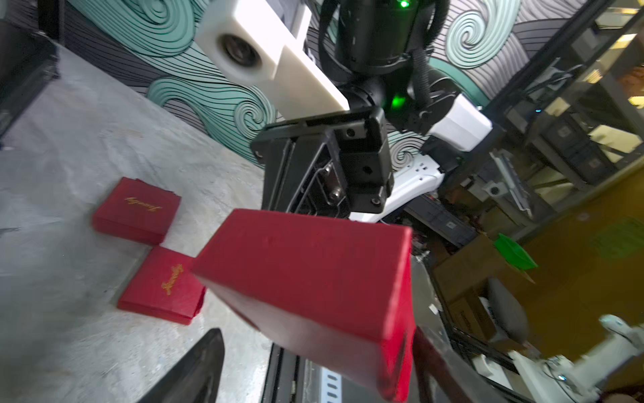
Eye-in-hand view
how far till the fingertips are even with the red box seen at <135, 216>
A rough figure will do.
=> 22 cm more.
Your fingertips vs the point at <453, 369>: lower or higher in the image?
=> In the image, the fingertips appear higher than the point at <453, 369>.
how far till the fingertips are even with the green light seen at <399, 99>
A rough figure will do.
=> 20 cm more.
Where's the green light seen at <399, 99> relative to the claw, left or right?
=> Right.
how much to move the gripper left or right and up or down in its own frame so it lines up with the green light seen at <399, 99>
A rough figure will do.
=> Go 9 cm right and 7 cm up.
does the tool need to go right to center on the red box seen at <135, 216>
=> no
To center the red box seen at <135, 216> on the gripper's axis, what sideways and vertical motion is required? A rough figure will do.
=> Move the gripper 26 cm left and 7 cm down.
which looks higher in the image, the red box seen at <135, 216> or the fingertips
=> In the image, the red box seen at <135, 216> appears higher than the fingertips.
